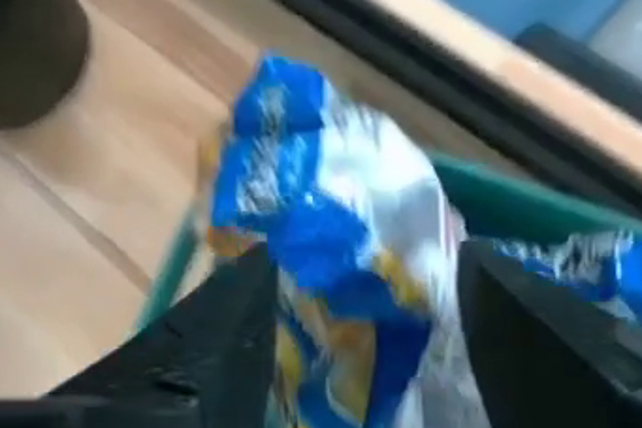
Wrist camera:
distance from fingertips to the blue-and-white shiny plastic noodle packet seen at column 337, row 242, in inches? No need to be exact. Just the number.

1

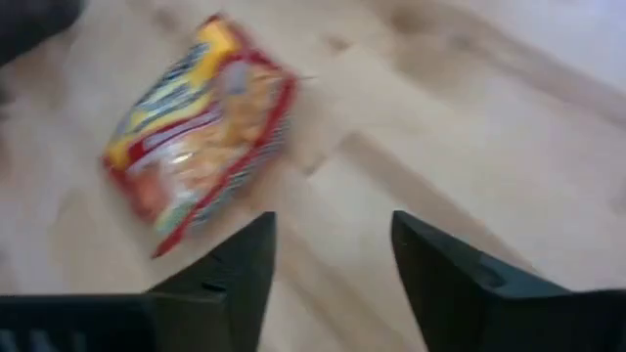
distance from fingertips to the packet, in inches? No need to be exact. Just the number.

5

